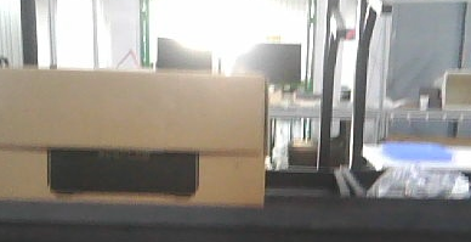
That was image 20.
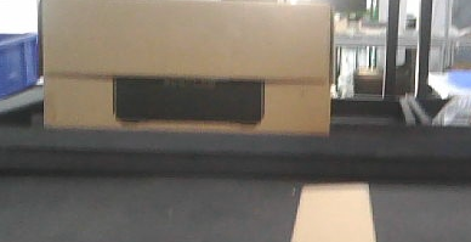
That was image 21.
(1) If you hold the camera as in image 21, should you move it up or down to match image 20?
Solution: up
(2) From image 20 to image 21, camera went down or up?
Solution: down
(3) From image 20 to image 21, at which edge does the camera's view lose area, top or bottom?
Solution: top
